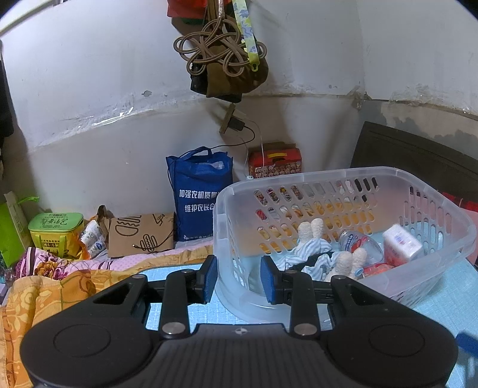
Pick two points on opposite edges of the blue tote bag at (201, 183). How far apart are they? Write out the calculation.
True size ~ 38.3 cm
Edges: (197, 148), (208, 236)
Size in pixels = sqrt((208 - 197)**2 + (236 - 148)**2) = 89 px
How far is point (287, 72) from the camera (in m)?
0.900
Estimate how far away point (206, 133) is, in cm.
91.4
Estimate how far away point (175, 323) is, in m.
0.063
